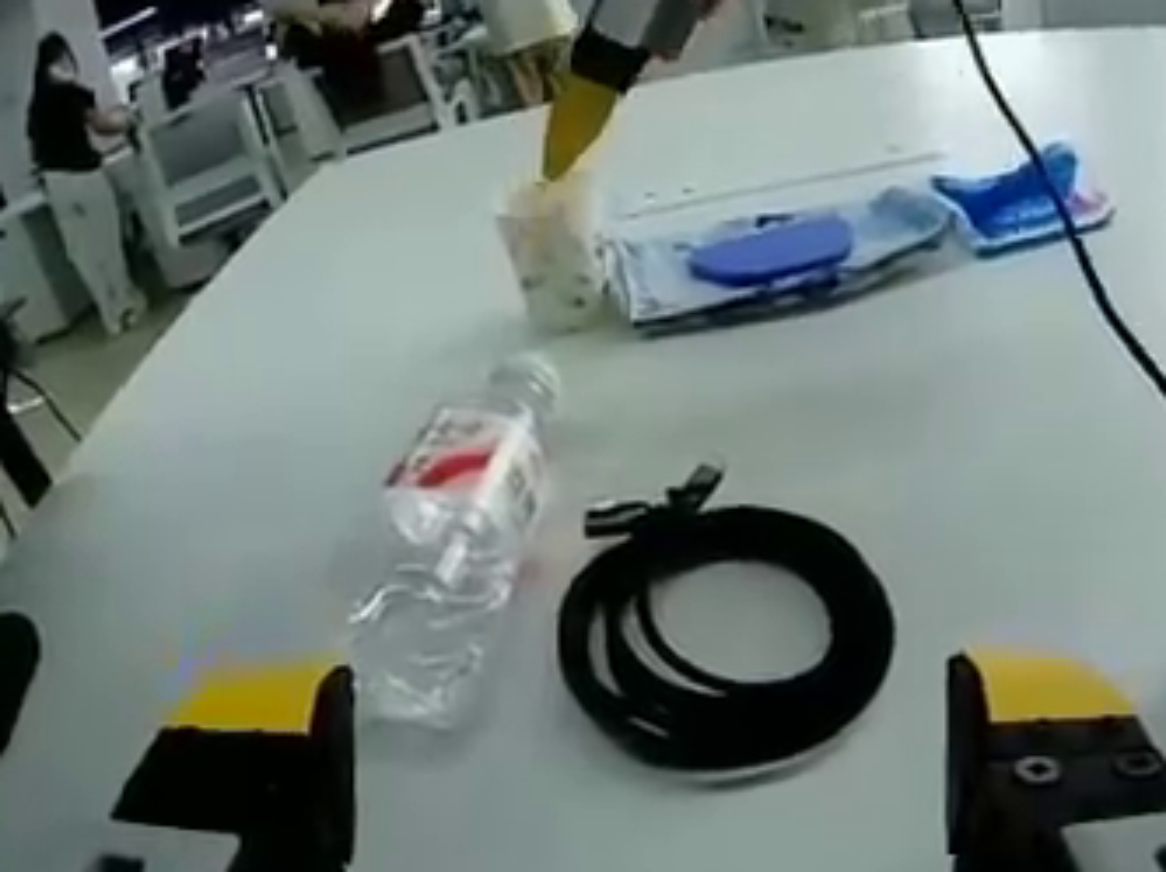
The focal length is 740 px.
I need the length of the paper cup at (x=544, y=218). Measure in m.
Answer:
Approximately 0.094 m.
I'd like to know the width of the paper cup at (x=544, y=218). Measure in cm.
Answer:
Approximately 4.9 cm.
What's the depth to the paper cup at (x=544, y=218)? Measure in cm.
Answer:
Approximately 40.3 cm.
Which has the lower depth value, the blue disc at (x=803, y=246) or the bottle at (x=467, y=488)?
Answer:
The bottle.
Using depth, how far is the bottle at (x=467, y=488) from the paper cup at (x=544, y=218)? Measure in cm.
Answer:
Approximately 19.6 cm.
